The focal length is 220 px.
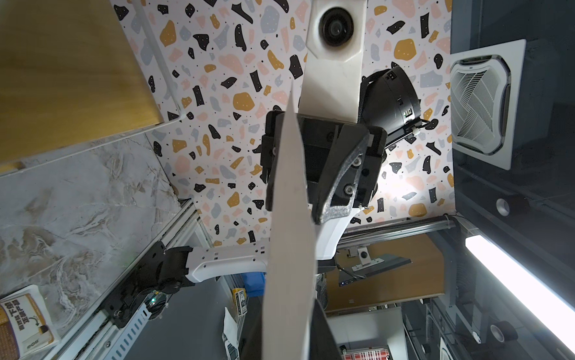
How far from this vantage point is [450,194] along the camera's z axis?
73.2cm

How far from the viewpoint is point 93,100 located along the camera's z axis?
15.8 centimetres

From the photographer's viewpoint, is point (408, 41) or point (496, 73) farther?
point (496, 73)

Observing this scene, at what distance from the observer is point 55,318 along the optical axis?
1.191 ft

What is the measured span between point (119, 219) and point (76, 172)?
0.12 metres

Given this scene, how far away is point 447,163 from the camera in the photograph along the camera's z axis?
2.319 ft

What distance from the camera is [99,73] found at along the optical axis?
0.549ft

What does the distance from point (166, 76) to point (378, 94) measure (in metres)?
0.65

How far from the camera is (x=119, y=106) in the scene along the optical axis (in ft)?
0.58

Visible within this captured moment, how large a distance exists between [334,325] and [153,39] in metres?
3.23

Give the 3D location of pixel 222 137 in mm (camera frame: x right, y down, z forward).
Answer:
(-212, -127, 722)

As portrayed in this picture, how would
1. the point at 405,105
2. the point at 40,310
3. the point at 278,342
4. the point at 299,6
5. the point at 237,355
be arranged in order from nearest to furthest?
the point at 278,342 → the point at 405,105 → the point at 40,310 → the point at 299,6 → the point at 237,355

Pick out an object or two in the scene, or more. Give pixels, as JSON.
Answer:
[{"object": "pouch", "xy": [289, 235]}]

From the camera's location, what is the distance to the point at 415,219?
761 mm

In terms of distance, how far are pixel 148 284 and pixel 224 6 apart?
673mm

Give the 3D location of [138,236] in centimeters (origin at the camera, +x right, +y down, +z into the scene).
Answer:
(-37.2, 13.3, 55.2)

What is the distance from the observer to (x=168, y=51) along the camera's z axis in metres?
0.64

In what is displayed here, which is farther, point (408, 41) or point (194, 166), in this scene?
point (194, 166)
